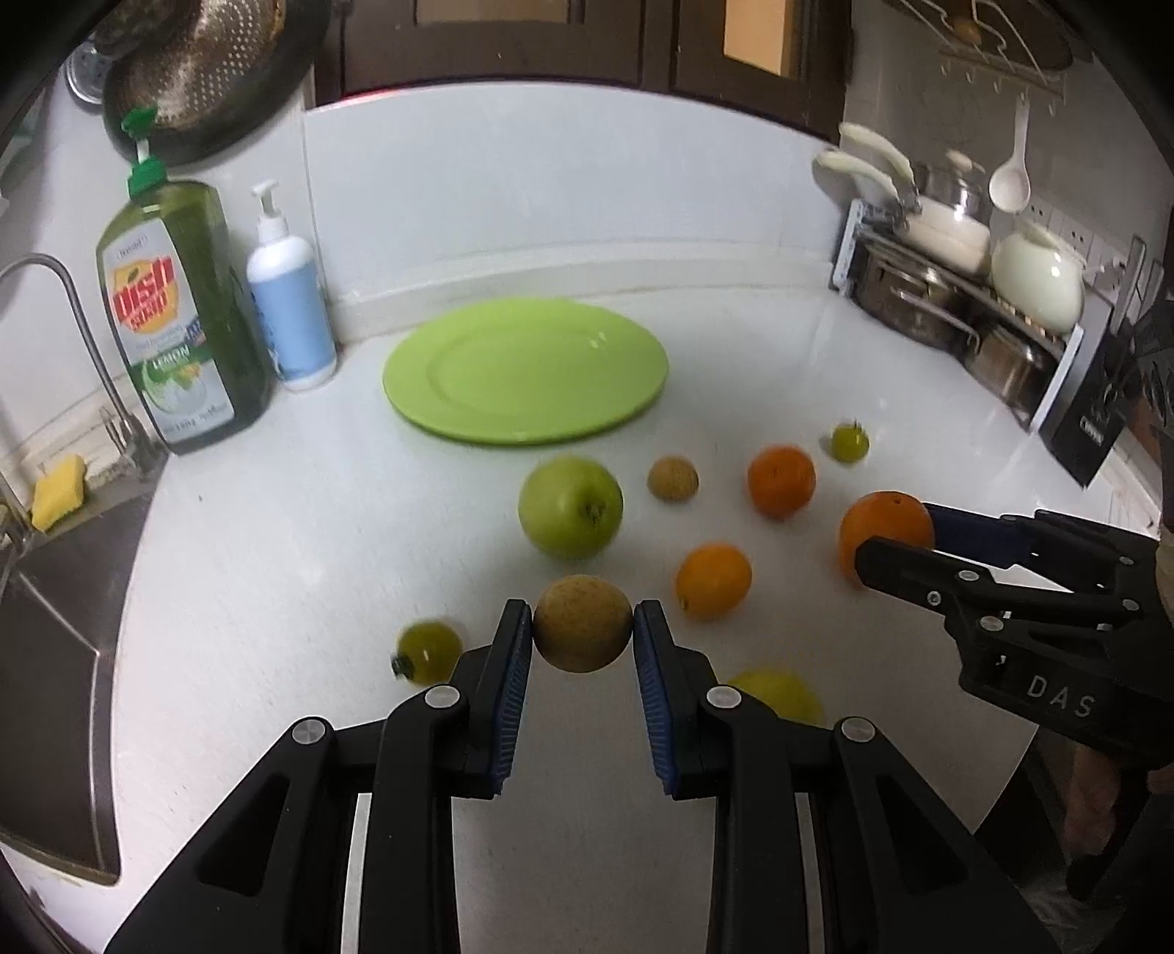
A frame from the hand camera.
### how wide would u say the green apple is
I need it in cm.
4.9 centimetres.

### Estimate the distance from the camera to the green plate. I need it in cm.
34.7 centimetres.

